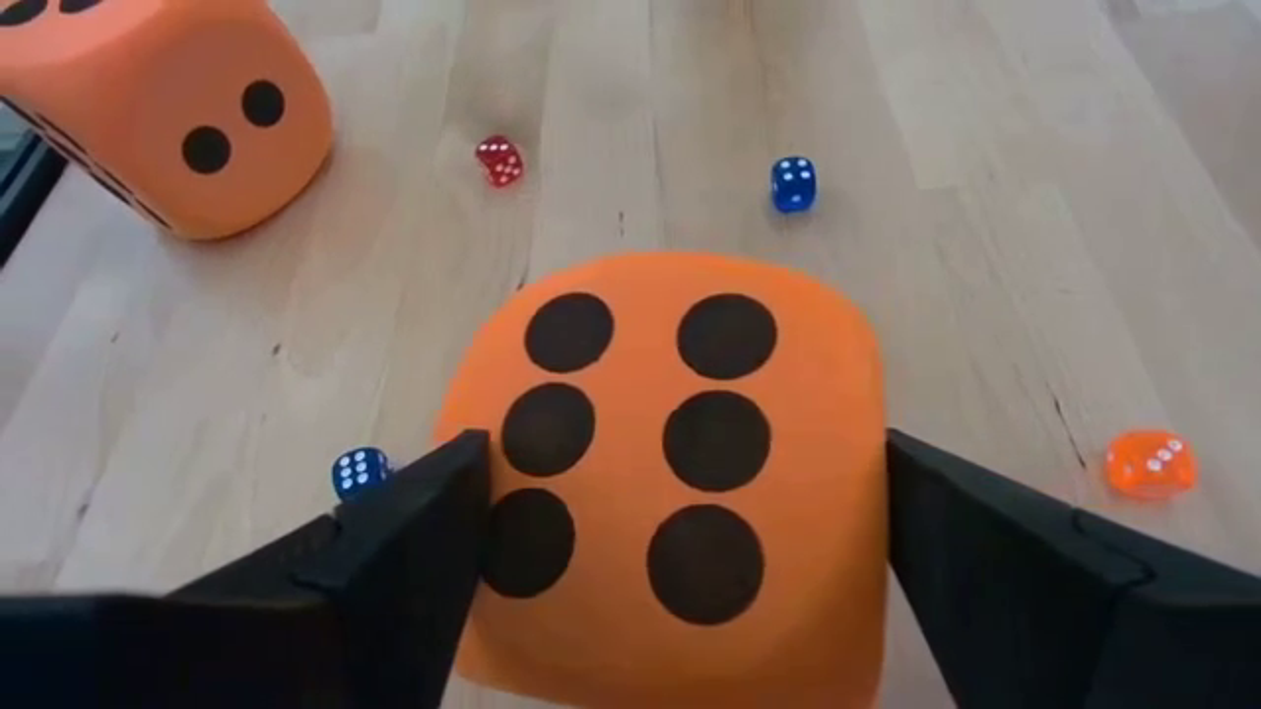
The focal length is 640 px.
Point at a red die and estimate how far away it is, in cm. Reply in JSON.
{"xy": [497, 150], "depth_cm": 25.2}
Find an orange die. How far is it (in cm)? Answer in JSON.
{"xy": [666, 383], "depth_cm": 10.4}
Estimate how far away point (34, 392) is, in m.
0.234
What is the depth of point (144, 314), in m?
0.247
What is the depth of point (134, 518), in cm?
20.2
